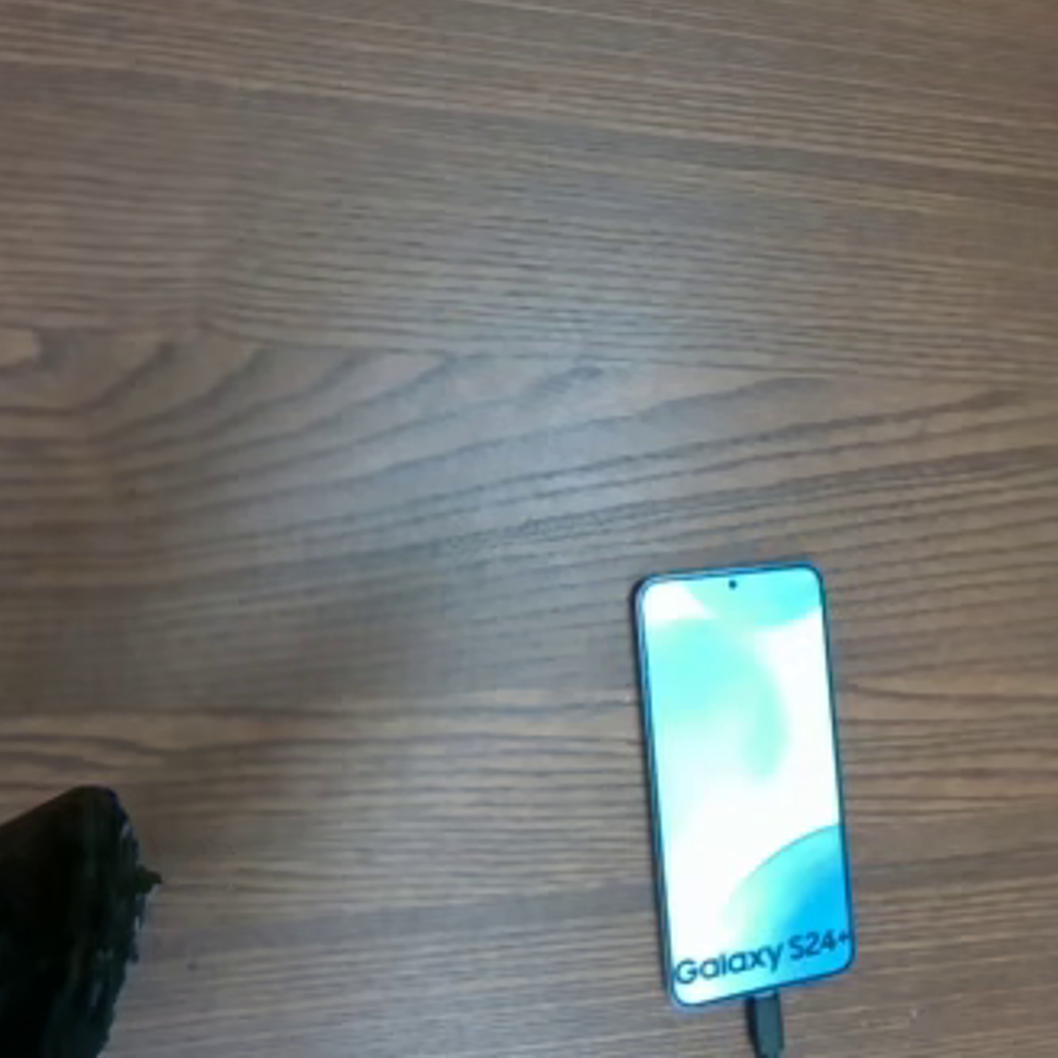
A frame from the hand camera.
What's the depth to the phone? Report lengths in cm. Just the number.
39.6

How big is the phone along its longest side? Report lengths in cm. Just the number.
15.6

